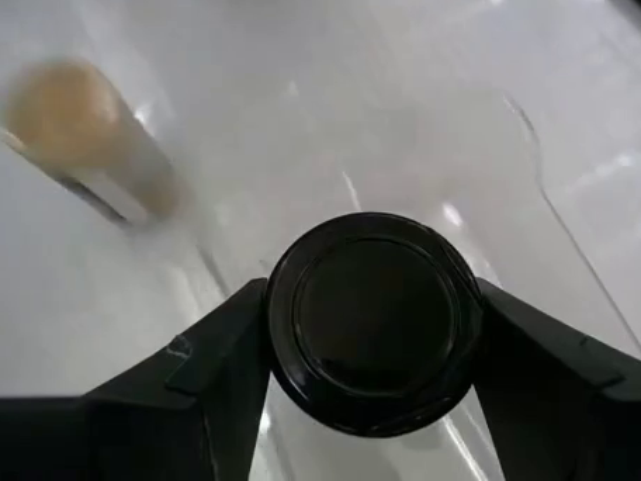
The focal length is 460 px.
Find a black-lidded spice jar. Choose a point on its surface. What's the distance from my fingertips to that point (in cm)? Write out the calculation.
Where the fingertips would meet: at (376, 305), depth ~ 10.9 cm
Black-lidded spice jar: at (373, 325), depth ~ 8.8 cm
Forward = object depth - fingertip depth = 8.8 - 10.9 = -2.1 cm
Right of the fingertips ~ -0.3 cm
Down from the fingertips ~ 0.1 cm
Distance = sqrt(forward**2 + right**2 + down**2) = sqrt((-2.1)**2 + (-0.3)**2 + 0.1**2) = 2.1 cm
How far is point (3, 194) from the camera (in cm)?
34.2
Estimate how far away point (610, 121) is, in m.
0.345
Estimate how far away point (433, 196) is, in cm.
32.9
